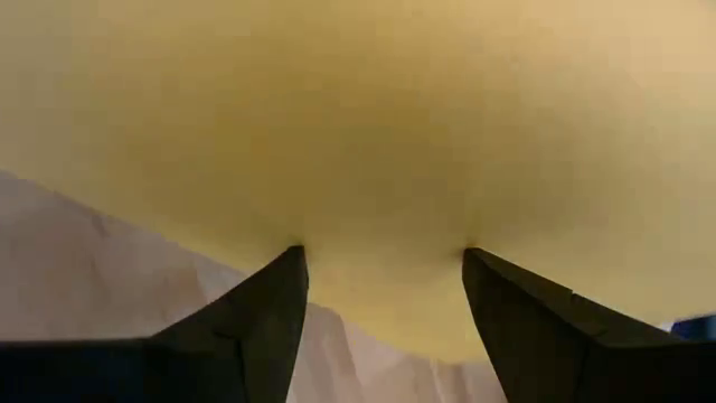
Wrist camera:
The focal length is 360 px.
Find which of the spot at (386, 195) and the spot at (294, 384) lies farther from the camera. The spot at (294, 384).
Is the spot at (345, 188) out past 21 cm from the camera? No.
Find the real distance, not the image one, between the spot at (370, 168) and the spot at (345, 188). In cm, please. About 0.9 cm.
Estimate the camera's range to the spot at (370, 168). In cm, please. About 9.6 cm.
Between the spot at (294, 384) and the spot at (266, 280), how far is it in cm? About 6.8 cm.
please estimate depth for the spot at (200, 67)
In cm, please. About 7.9 cm.
